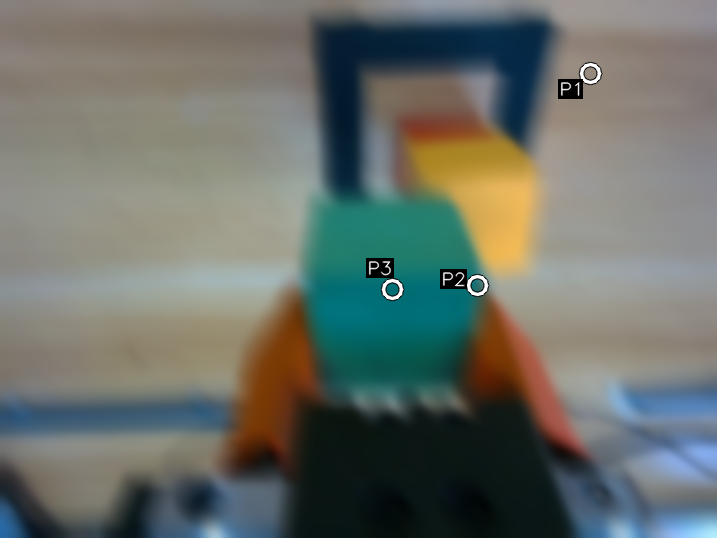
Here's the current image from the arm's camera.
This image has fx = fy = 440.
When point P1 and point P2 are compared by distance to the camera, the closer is point P2.
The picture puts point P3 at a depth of 100 mm.
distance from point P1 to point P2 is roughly 158 mm
